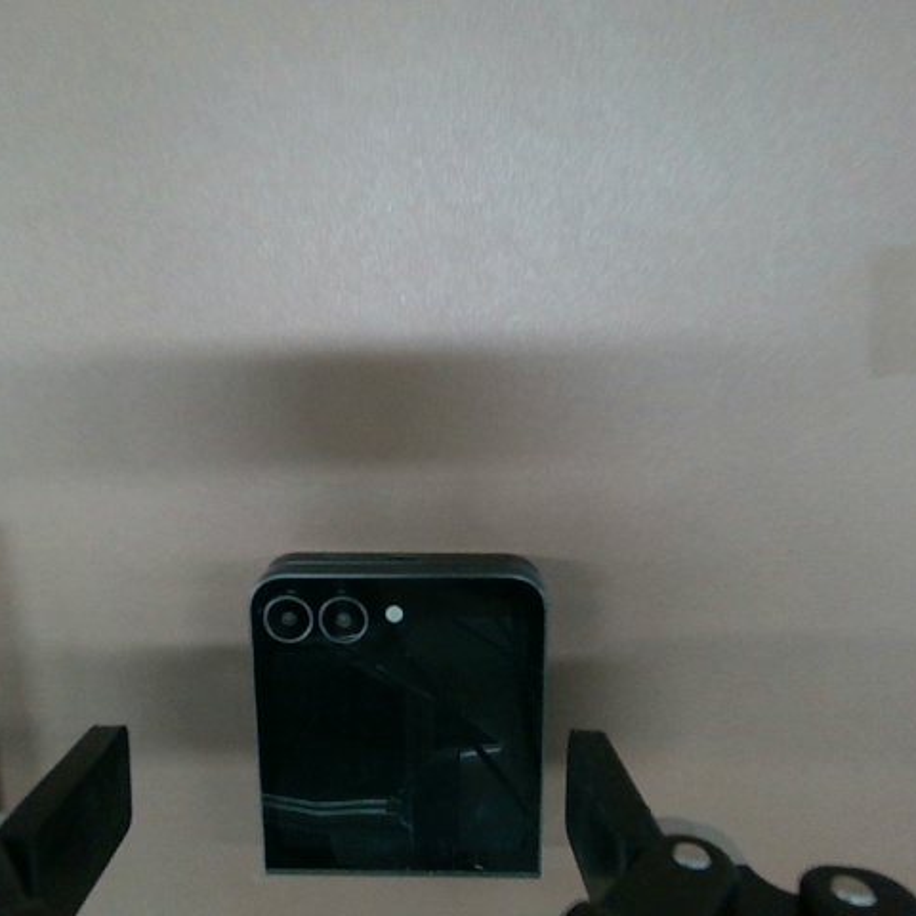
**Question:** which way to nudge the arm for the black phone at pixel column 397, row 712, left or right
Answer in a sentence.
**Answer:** I'd say right.

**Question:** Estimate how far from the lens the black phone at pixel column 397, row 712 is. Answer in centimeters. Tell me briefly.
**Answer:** Maybe 17 cm.

